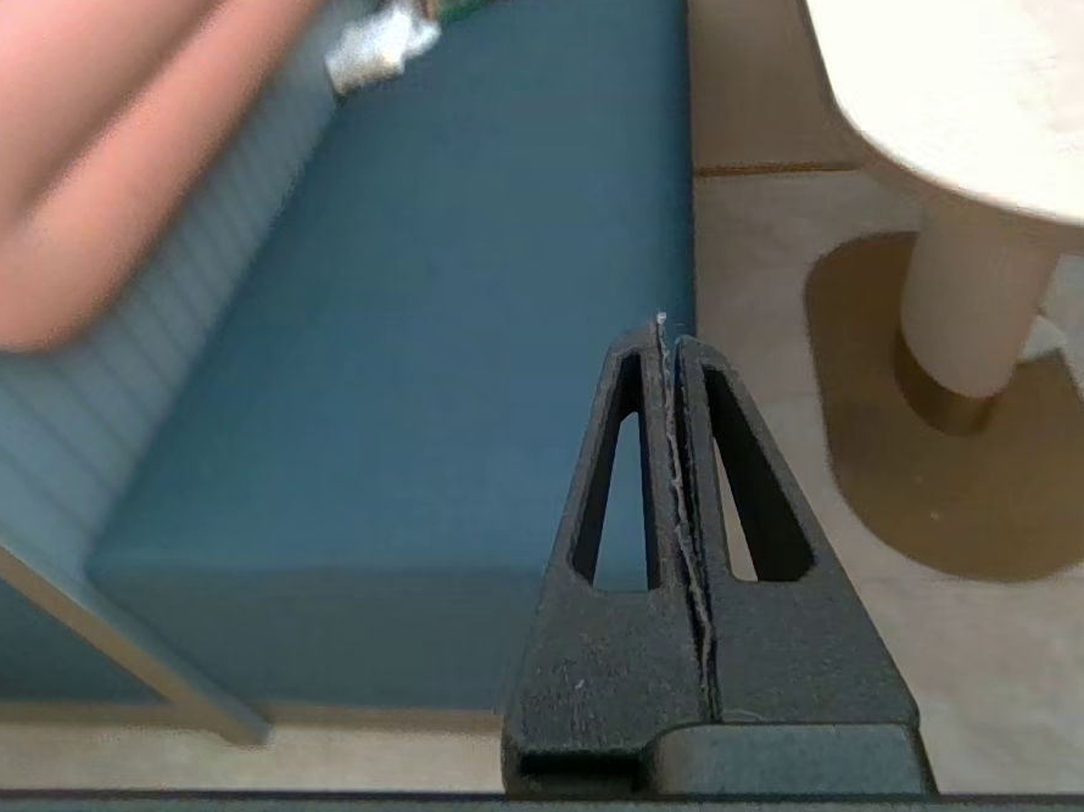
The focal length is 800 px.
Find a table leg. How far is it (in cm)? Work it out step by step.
Pixel: (981, 272)
Opposite edges: (903, 301), (1022, 348)
Apparent size = sqrt((1022 - 903)**2 + (348 - 301)**2) = 128 px
True size ~ 17.3 cm
Depth = focal length * true size / apparent size = 800 * 17.3 / 128 = 108.1 cm
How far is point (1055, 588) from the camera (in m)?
1.03
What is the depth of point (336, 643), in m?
0.68
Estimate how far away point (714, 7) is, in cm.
146.0
